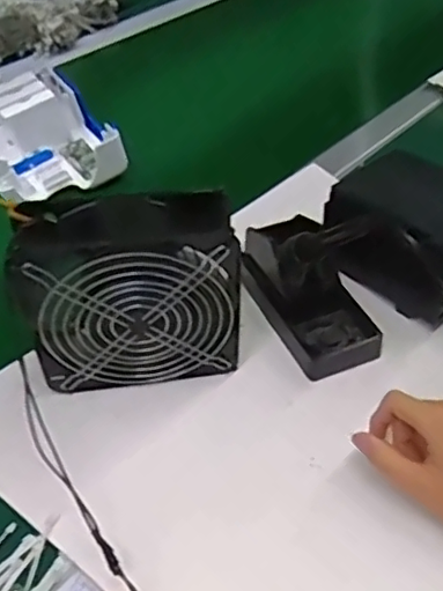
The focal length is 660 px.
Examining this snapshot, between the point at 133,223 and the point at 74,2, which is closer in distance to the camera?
the point at 133,223

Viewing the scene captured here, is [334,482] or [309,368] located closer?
[334,482]

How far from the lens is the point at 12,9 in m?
0.93

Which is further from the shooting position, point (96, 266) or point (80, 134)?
point (80, 134)

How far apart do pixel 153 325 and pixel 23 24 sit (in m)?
0.62

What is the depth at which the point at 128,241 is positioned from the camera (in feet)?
1.48

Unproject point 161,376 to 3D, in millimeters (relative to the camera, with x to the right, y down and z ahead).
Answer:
(-47, 65, 528)

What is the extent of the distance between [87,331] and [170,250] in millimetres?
88

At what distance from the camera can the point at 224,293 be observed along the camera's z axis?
1.571ft

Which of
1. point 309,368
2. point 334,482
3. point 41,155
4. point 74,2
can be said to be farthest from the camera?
point 74,2

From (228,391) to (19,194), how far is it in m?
0.30

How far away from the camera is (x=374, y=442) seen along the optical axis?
451 mm

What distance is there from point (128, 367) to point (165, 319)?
56mm

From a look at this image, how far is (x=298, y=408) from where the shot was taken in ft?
1.74

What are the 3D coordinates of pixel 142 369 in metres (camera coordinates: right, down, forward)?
(-0.060, 0.059, 0.520)

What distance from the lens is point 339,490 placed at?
476mm

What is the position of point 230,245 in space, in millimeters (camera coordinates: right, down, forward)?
(7, -32, 451)

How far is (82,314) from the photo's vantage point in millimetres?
468

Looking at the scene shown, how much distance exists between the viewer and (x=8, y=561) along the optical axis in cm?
43.0

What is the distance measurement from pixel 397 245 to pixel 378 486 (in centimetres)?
20.6

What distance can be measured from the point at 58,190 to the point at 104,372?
0.28 m

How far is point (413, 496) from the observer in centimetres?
43.5

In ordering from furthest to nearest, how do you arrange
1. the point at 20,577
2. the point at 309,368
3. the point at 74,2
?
the point at 74,2
the point at 309,368
the point at 20,577
